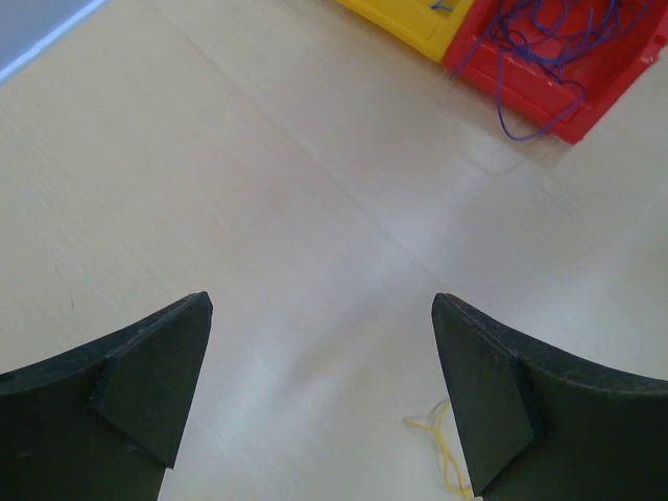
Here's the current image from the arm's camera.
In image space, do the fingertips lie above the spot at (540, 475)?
Yes

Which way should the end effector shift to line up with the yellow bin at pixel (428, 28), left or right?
Right

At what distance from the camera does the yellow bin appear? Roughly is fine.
30 centimeters

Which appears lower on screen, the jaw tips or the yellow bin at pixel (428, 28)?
The jaw tips

